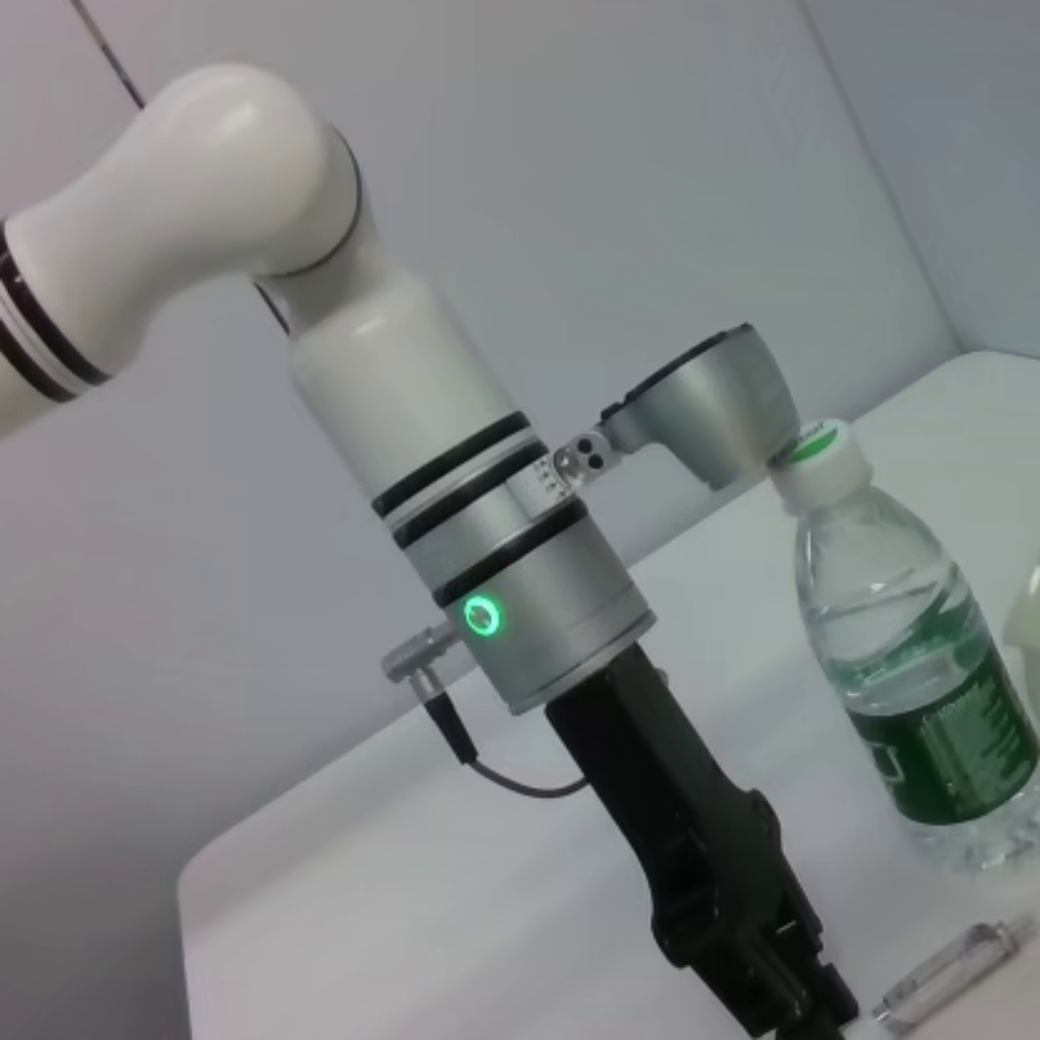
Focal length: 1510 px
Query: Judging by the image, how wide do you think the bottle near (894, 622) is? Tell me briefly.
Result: The physical width of the bottle near (894, 622) comes out to 5.8 centimetres.
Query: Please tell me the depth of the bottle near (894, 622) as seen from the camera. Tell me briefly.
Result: The distance between the lens and the bottle near (894, 622) is 52.0 centimetres.
